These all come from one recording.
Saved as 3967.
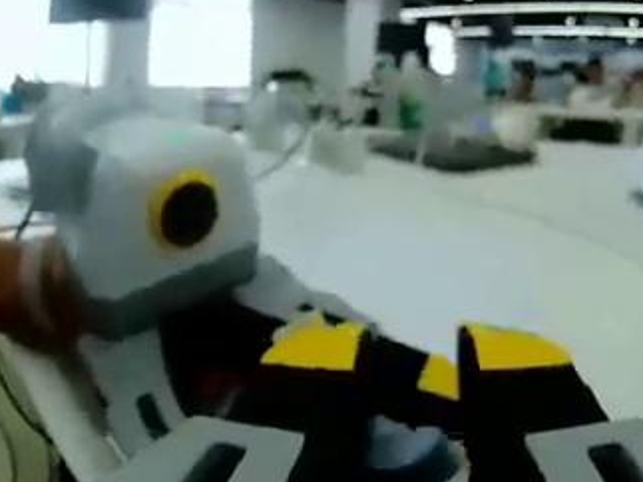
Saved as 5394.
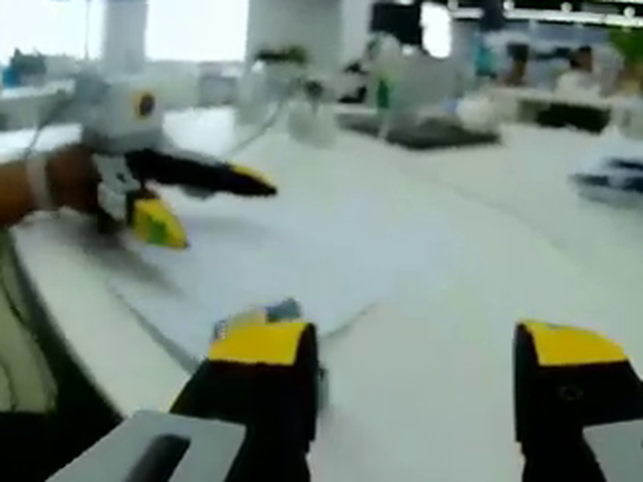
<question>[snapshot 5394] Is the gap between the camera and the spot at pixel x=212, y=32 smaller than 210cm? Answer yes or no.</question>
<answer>no</answer>
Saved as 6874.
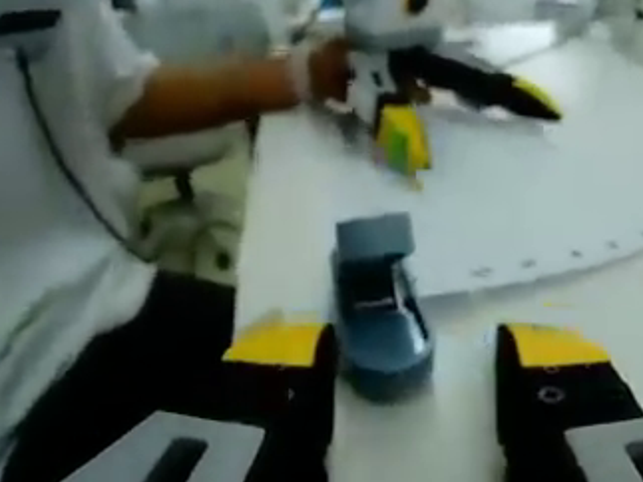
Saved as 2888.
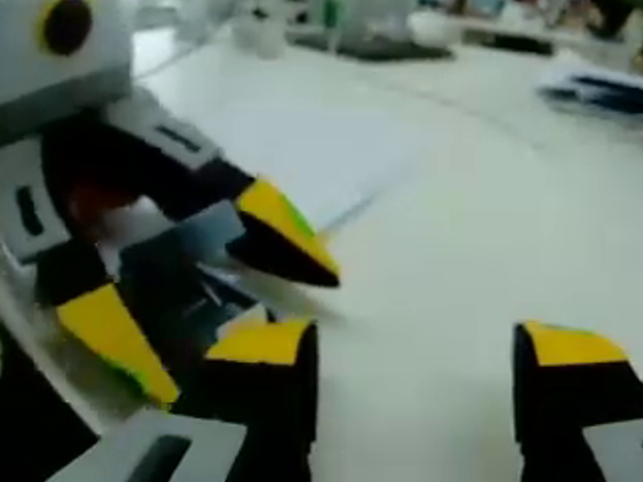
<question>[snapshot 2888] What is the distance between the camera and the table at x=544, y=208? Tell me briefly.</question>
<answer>Looks like 23.4cm.</answer>
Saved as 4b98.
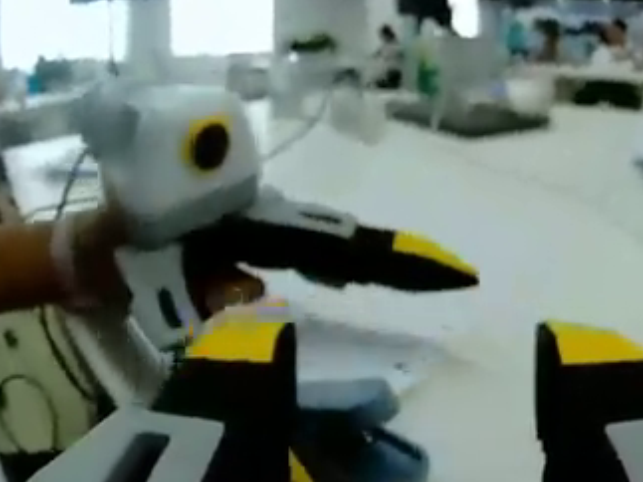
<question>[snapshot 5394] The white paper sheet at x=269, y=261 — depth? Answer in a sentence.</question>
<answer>That's 34.5cm.</answer>
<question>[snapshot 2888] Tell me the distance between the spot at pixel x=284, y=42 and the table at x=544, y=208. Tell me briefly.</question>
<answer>Around 61.5cm, point to point.</answer>
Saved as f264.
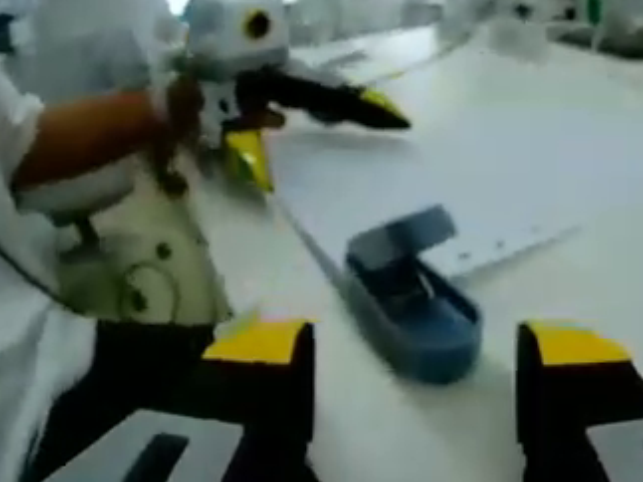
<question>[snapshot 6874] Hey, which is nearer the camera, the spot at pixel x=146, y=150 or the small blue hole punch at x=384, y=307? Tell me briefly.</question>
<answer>Going with the small blue hole punch at x=384, y=307.</answer>
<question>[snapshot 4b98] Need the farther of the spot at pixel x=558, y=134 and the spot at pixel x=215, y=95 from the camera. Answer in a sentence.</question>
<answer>That would be the spot at pixel x=558, y=134.</answer>
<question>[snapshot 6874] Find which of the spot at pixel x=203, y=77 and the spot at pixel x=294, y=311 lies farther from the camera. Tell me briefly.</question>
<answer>Probably the spot at pixel x=203, y=77.</answer>
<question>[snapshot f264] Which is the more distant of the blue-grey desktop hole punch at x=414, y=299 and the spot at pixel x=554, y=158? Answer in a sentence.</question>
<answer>The spot at pixel x=554, y=158 is deeper.</answer>
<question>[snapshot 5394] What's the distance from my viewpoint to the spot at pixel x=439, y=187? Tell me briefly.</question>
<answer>Depth: 53.5cm.</answer>
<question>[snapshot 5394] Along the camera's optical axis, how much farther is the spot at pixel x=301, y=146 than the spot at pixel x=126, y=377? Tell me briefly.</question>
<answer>by 56.3cm</answer>
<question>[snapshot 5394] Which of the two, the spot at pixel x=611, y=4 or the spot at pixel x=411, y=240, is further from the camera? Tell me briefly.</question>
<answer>Looks like the spot at pixel x=611, y=4.</answer>
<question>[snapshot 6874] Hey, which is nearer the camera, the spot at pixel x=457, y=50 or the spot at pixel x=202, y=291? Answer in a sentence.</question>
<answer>Pretty sure it's the spot at pixel x=457, y=50.</answer>
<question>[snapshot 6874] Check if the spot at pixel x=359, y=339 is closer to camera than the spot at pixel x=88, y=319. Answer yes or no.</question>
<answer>yes</answer>
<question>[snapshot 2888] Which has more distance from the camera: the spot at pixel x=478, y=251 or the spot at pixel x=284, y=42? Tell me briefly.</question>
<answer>Probably the spot at pixel x=284, y=42.</answer>
